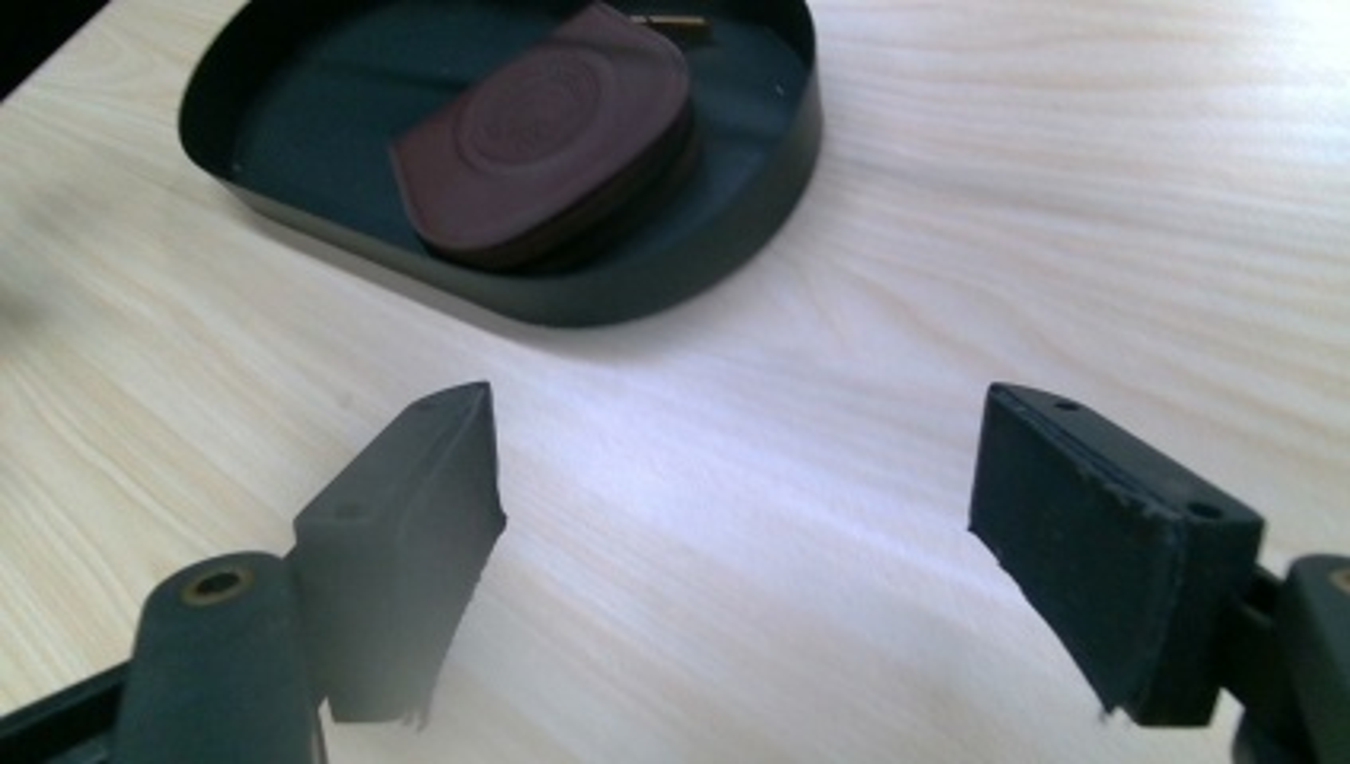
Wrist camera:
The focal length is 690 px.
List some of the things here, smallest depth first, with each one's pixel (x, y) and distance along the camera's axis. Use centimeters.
- brown leather pouch: [565, 148], 22.5 cm
- dark green oval tray: [297, 106], 33.3 cm

